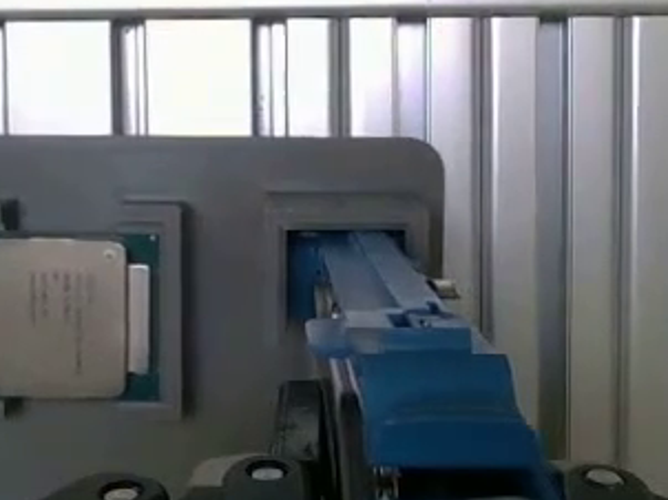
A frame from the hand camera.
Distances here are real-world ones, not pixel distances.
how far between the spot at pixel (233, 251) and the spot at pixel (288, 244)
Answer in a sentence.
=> The vector from the spot at pixel (233, 251) to the spot at pixel (288, 244) has a length of 2.0 centimetres.
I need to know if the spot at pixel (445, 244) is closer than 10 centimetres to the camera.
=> no
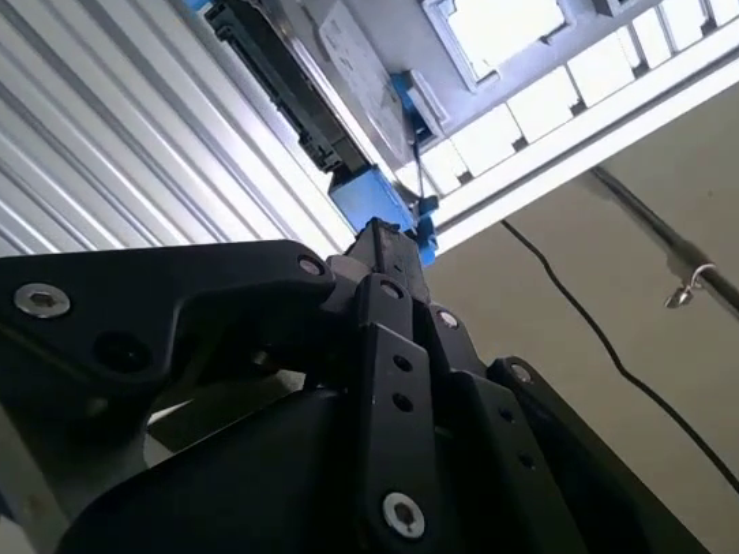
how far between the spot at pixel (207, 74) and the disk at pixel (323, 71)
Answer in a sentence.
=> The vector from the spot at pixel (207, 74) to the disk at pixel (323, 71) has a length of 17.8 centimetres.
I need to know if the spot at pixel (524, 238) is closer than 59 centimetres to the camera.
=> no
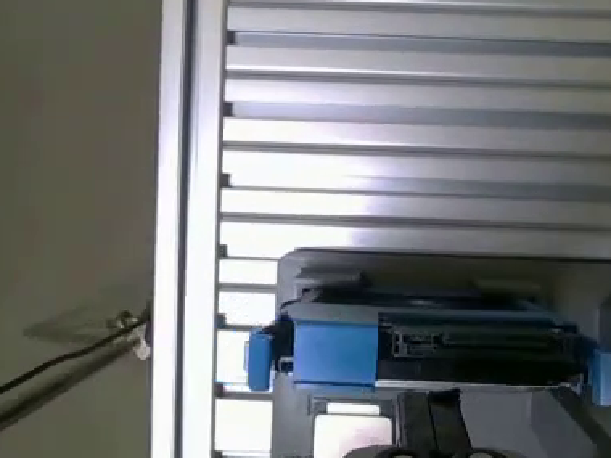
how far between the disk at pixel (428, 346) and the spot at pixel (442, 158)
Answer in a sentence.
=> The vector from the disk at pixel (428, 346) to the spot at pixel (442, 158) has a length of 17.2 centimetres.
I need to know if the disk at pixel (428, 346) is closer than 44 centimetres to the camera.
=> yes
